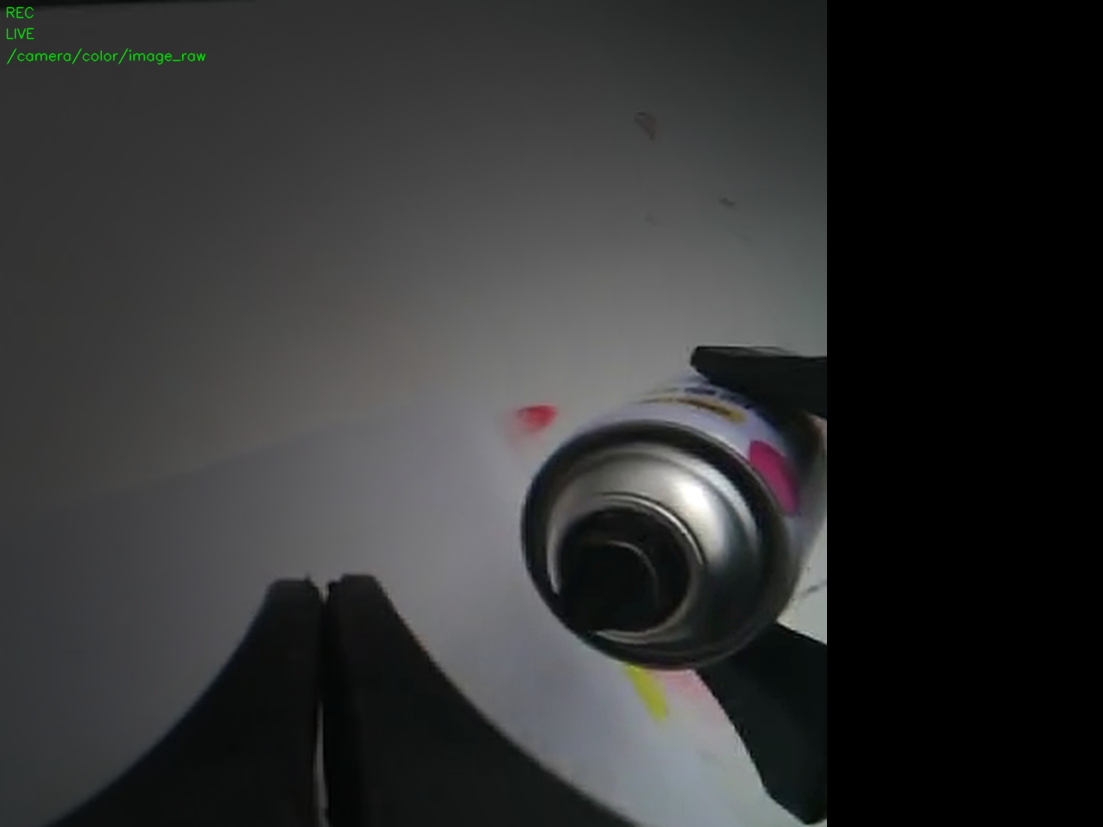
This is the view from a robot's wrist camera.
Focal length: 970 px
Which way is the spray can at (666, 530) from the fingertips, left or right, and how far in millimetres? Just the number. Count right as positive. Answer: 77
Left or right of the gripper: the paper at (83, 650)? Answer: left
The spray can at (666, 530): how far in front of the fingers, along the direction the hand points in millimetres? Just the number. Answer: 96
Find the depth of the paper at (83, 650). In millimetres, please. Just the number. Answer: 326
